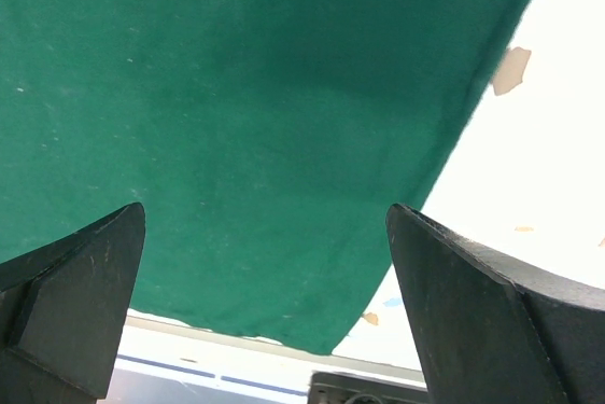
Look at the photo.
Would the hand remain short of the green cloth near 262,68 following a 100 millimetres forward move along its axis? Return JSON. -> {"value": false}
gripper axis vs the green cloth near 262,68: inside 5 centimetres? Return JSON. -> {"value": true}
